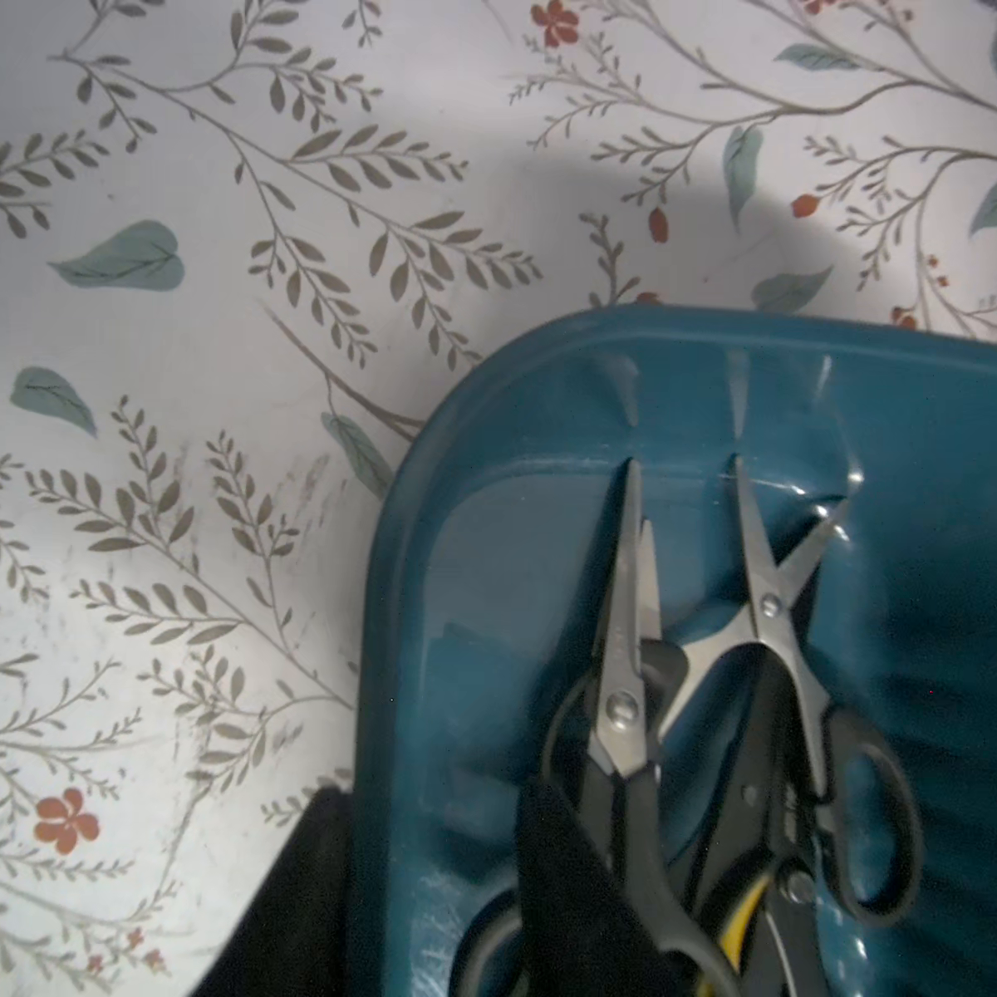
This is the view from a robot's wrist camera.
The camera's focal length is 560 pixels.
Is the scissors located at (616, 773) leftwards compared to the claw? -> No.
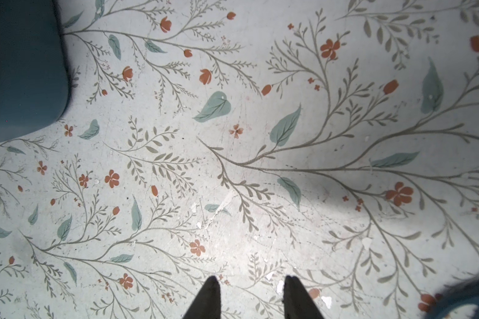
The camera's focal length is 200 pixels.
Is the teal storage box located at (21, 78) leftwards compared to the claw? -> Yes.
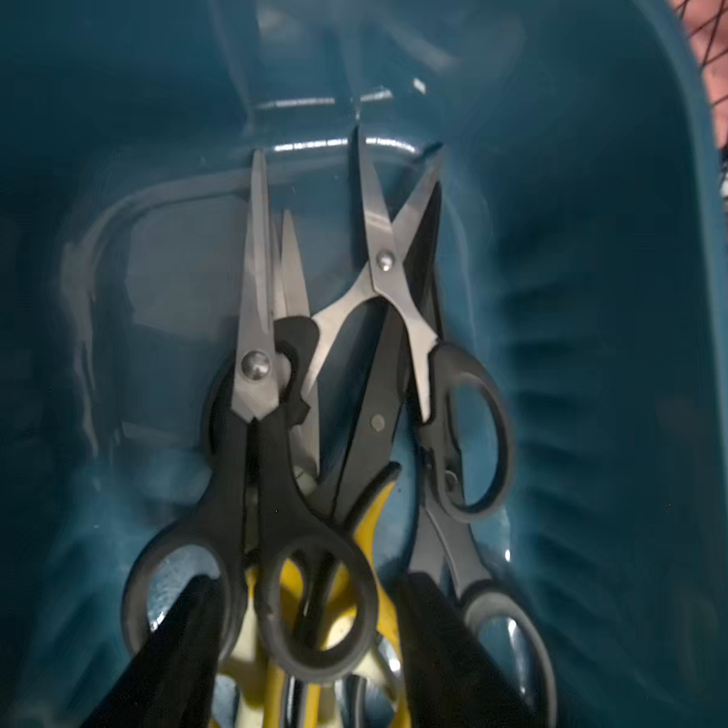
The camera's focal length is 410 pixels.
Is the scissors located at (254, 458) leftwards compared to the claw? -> Yes.
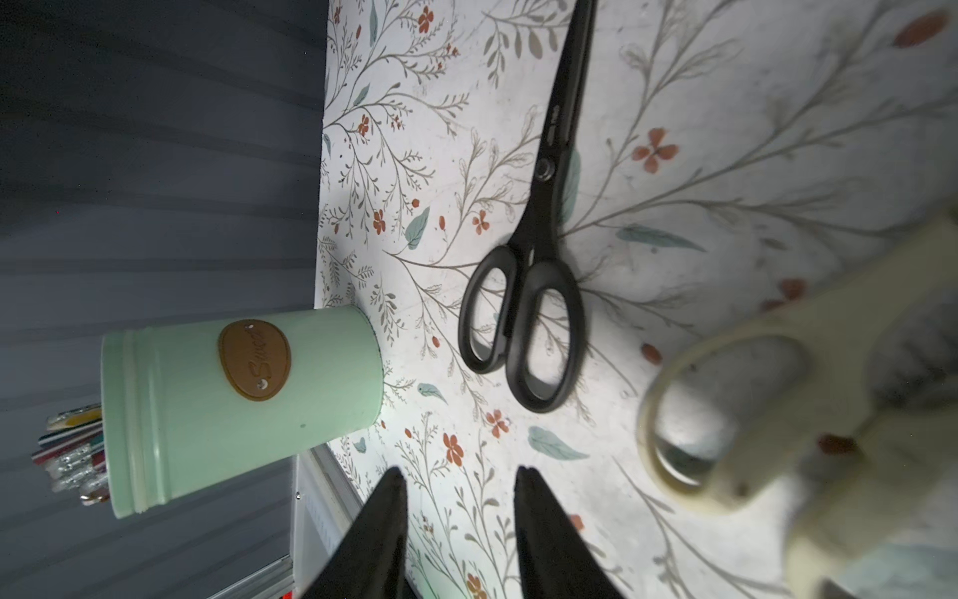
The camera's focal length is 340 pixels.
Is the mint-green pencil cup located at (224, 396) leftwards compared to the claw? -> Yes.
